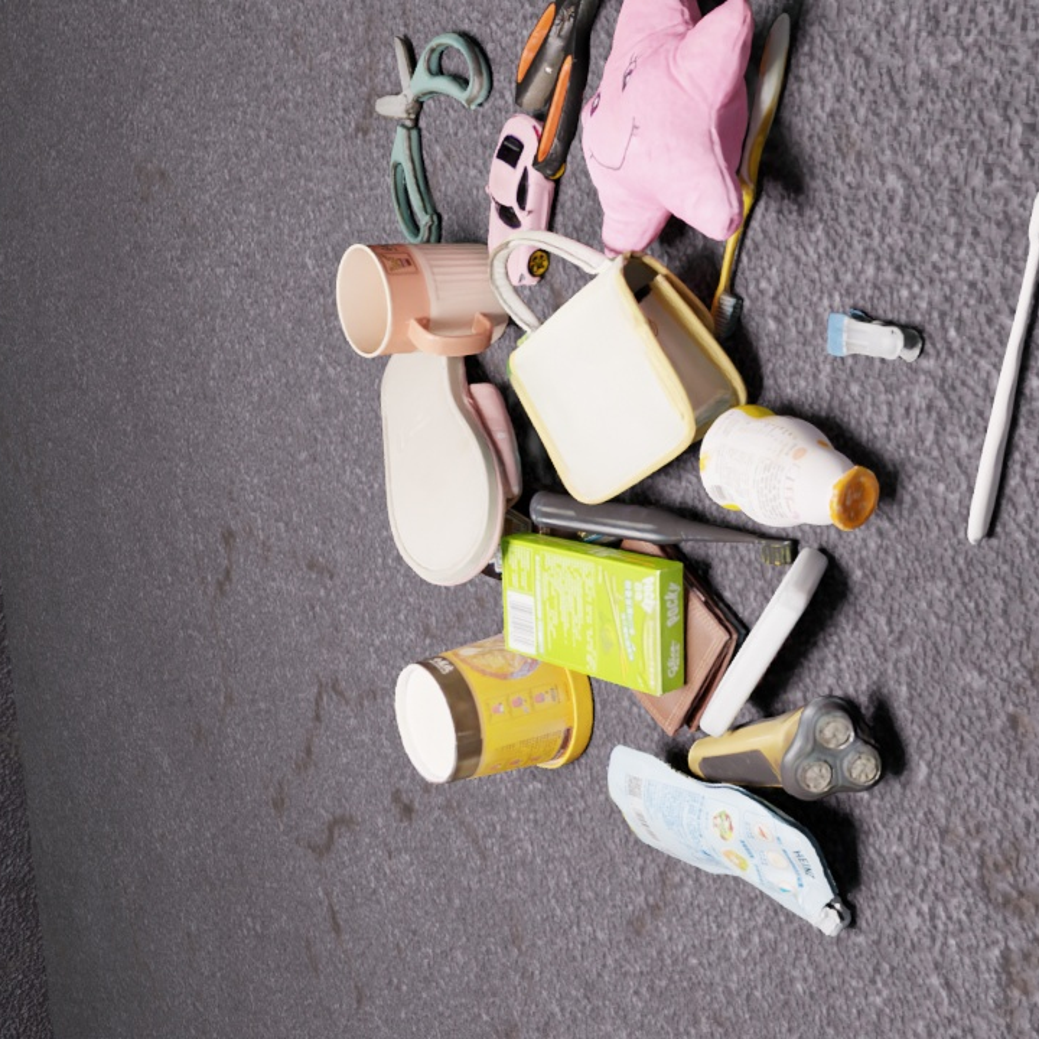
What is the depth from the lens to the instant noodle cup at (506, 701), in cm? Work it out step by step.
Opposite edges: (394, 710), (593, 710)
Actual size parallel to the image plane ≈ 15.2 cm
Size in the image = 593 - 394 = 199 px
Focal length ≈ 1320 px
Distance = focal length * actual size / size in the image = 1320 * 15.2 / 199 = 100.8 cm
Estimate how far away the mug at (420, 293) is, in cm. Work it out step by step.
Opposite edges: (338, 318), (506, 314)
Actual size parallel to the image plane ≈ 12.6 cm
Size in the image = sqrt((506 - 338)^2 + (318 - 314)^2) = 168 px
Distance = focal length * actual size / size in the image = 1320 * 12.6 / 168 = 99.0 cm
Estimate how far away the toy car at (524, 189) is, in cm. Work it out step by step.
Opposite edges: (520, 113), (520, 286)
Actual size parallel to the image plane ≈ 12.3 cm
Size in the image = 286 - 113 = 173 px
Distance = focal length * actual size / size in the image = 1320 * 12.3 / 173 = 93.8 cm
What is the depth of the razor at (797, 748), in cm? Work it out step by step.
Opposite edges: (688, 767), (858, 709)
Actual size parallel to the image plane ≈ 11.0 cm
Size in the image = sqrt((858 - 688)^2 + (767 - 709)^2) = 180 px
Distance = focal length * actual size / size in the image = 1320 * 11.0 / 180 = 80.7 cm
